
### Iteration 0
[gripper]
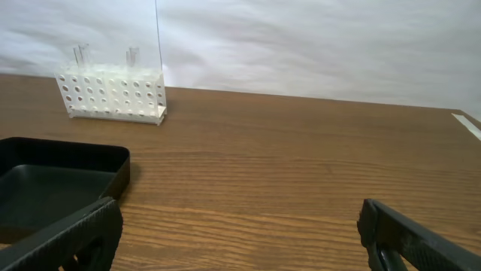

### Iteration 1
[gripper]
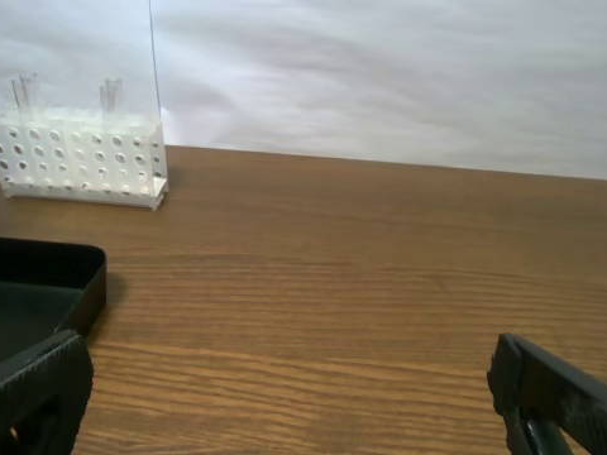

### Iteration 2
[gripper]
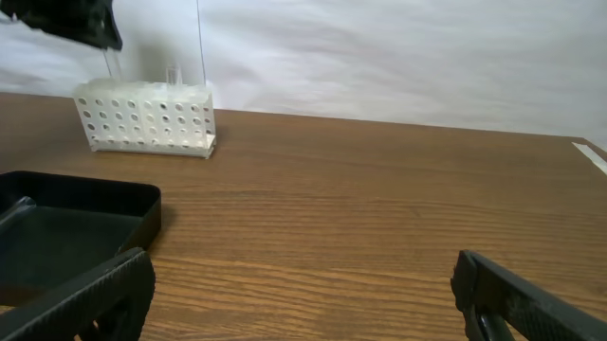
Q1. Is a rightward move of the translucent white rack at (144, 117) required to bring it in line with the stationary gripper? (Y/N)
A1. Y

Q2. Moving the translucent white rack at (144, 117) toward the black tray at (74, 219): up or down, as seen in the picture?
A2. down

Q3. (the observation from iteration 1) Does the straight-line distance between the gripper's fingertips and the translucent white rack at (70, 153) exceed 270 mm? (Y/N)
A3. Y

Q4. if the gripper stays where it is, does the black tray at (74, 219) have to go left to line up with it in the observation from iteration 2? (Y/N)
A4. N

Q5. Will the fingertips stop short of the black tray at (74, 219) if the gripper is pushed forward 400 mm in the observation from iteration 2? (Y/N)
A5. N

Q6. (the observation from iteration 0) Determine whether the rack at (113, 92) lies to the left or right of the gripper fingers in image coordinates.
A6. left

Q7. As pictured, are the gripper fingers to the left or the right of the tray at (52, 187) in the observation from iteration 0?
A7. right

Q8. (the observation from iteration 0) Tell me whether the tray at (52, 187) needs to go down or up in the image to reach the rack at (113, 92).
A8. up

